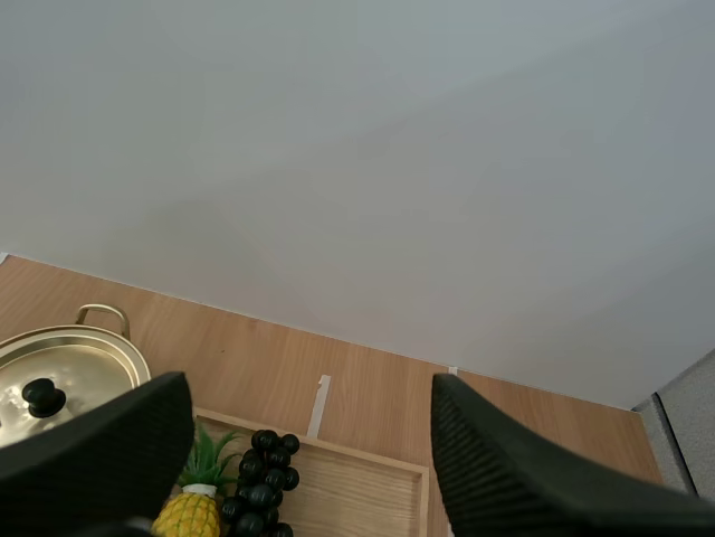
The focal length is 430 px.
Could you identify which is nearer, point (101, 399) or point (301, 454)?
point (101, 399)

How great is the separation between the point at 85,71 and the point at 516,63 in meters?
0.358

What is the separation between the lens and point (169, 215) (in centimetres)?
47.3

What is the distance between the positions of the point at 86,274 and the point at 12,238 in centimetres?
9.4

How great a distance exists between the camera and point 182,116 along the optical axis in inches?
15.28

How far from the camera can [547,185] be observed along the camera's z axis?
0.378m

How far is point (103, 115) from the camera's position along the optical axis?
1.310ft

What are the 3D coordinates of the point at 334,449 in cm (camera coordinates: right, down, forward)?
(-2.7, 18.4, 45.2)

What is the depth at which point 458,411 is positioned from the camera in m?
0.094

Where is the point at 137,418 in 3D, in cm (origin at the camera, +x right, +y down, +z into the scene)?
(-4.7, 3.1, 9.0)

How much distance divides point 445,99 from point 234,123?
0.606 ft

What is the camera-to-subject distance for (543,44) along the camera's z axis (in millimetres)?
303

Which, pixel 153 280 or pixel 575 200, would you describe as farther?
pixel 153 280

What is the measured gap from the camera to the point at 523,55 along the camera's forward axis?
0.310 metres

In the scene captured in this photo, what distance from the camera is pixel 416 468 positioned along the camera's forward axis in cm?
45.3

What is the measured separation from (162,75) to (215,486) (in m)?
0.360

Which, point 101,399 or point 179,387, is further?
point 101,399

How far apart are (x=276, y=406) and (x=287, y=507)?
11.1 centimetres

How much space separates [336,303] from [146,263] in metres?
0.242

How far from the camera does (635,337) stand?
0.489 metres

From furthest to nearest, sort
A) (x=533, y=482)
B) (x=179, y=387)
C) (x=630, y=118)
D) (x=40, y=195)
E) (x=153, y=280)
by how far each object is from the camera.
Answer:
1. (x=153, y=280)
2. (x=40, y=195)
3. (x=630, y=118)
4. (x=179, y=387)
5. (x=533, y=482)

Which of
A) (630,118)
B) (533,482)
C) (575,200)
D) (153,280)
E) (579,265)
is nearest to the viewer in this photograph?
(533,482)

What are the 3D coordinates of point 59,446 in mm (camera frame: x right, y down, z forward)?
(-49, 29, 70)
